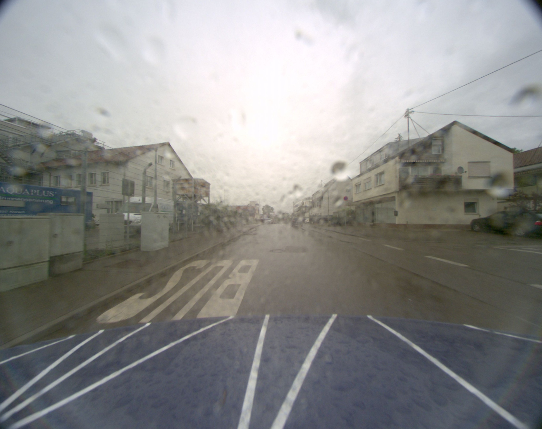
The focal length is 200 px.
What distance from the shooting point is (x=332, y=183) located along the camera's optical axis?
163 feet

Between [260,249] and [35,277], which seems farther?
[260,249]

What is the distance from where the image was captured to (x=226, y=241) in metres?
12.8

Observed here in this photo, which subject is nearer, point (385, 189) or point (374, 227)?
point (385, 189)

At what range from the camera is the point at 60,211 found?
12.6 metres

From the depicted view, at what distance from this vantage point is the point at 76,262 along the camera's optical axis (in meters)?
4.94

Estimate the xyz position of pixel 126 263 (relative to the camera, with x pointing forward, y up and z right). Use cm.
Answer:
(630, -158, -463)

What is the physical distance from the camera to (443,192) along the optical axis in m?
18.5

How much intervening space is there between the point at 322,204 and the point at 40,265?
49013mm

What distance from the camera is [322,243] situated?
12003 millimetres

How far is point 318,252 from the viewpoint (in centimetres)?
909

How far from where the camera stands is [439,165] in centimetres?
1837

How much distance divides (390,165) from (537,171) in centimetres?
1466

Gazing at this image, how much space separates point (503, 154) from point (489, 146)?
1.32 m

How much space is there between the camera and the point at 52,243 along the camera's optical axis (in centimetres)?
440

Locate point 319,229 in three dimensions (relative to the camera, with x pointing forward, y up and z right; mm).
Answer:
(25059, -1912, 6091)

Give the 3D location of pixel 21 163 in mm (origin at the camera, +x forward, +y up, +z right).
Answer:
(23520, 6092, -30087)

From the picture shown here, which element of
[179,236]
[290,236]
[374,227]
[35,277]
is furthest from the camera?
[374,227]

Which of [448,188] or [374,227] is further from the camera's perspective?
[374,227]

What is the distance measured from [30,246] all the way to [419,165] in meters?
24.1

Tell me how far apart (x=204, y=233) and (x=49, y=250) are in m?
10.5

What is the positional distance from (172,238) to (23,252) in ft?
21.2

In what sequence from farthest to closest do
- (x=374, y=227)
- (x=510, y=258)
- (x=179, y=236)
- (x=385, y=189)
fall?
(x=374, y=227), (x=385, y=189), (x=179, y=236), (x=510, y=258)
